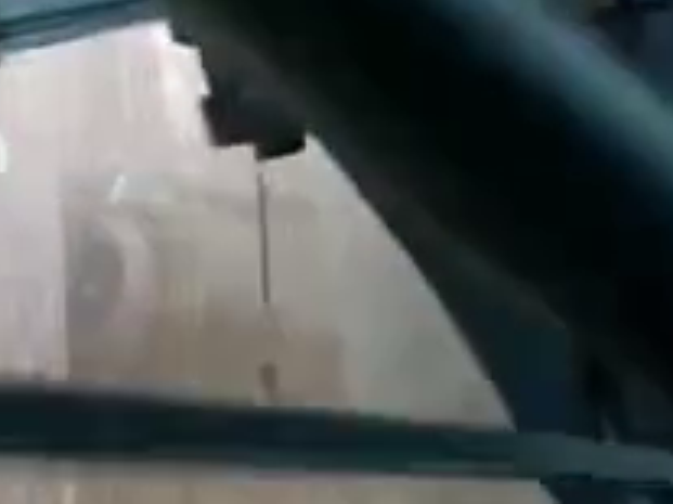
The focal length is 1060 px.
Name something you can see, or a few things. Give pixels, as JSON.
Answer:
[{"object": "ziptie", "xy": [177, 421]}]

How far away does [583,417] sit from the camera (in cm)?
12.8

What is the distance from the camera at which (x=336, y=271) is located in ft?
0.662

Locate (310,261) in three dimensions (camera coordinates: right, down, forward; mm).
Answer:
(-4, 2, 202)

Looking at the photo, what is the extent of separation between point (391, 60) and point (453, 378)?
150 mm

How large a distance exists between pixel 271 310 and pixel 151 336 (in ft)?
0.069

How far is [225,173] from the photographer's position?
212 mm

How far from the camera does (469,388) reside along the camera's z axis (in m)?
0.190

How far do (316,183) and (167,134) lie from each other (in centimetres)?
2.9

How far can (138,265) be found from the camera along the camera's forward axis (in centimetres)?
19.4

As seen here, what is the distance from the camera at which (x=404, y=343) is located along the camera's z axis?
19.4cm

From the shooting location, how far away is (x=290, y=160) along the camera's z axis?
0.217 m

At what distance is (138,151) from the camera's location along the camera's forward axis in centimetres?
21.1

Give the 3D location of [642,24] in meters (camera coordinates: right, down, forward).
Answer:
(0.034, -0.026, 0.116)
